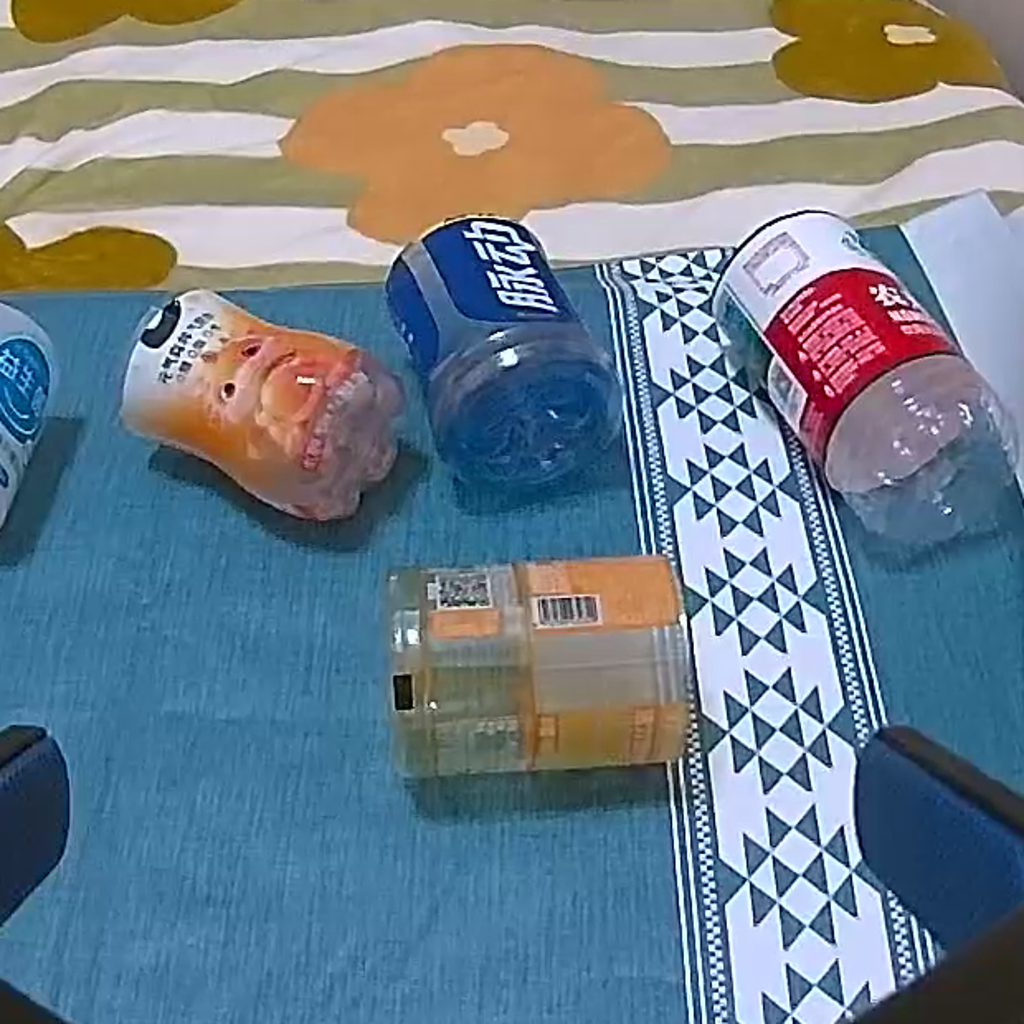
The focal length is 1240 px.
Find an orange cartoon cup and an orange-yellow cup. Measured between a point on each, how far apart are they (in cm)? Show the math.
Orange cartoon cup: at (270, 400), depth ≈ 39.5 cm
Orange-yellow cup: at (542, 664), depth ≈ 32.0 cm
Difference across the image ≈ 10.9 cm
Depth difference = 39.5 − 32.0 = 7.5 cm
Straight-line distance = √(difference across the image² + depth difference²) = √(10.9² + 7.5²) = 13.2 cm
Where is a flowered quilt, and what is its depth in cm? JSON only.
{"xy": [270, 61], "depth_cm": 103.4}
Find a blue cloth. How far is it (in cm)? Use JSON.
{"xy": [187, 755], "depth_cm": 36.4}
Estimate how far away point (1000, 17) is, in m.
1.220
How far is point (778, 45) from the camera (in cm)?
104.0
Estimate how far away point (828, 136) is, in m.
0.920
